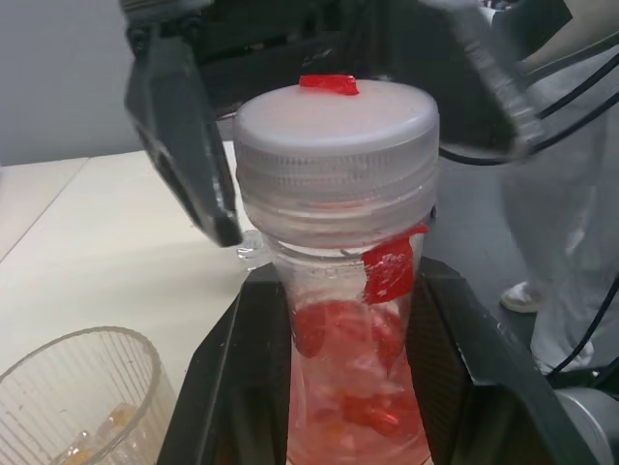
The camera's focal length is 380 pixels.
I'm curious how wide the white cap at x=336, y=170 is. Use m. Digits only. 0.033
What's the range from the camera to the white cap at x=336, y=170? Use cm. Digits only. 5.6
